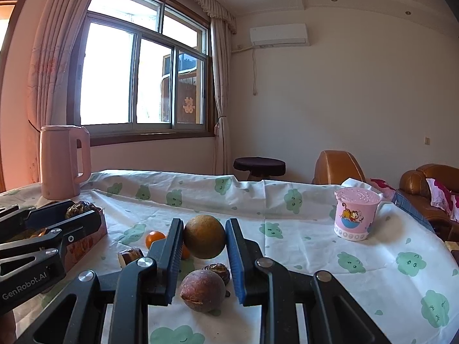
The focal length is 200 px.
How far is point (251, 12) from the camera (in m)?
2.12
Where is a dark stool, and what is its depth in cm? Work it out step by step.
Position in the image: (262, 168)
Edges: (235, 168), (285, 168)
Apparent span = 285 - 235 = 50 px
Physical span ~ 55.3 cm
Depth = focal length * physical span / apparent span = 200 * 55.3 / 50 = 221.2 cm
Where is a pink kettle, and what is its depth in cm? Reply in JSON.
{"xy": [60, 178], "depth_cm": 47.0}
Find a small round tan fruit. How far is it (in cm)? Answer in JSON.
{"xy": [204, 233], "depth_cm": 10.9}
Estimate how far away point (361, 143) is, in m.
1.79
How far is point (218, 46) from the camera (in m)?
2.13
